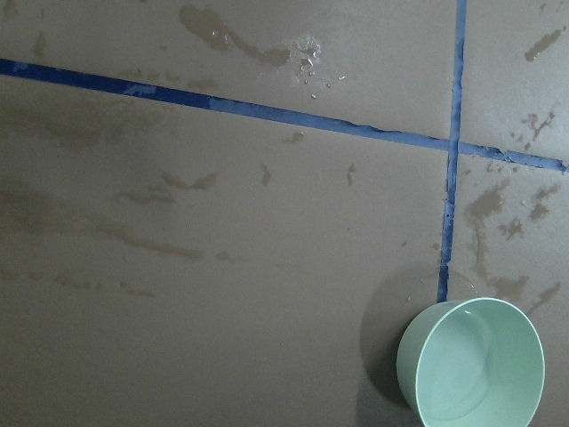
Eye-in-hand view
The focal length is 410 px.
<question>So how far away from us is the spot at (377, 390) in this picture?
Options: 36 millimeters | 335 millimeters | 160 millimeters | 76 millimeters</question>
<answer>335 millimeters</answer>
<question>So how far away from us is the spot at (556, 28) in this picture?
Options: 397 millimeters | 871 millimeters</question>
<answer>397 millimeters</answer>
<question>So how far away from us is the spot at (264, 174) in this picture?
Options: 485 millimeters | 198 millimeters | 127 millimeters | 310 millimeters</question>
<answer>310 millimeters</answer>
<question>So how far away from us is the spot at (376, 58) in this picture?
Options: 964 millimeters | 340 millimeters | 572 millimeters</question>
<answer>340 millimeters</answer>
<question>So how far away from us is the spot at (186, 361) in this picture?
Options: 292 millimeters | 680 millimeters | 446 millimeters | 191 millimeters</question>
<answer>292 millimeters</answer>
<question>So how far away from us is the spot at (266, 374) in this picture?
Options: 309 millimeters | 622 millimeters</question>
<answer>309 millimeters</answer>
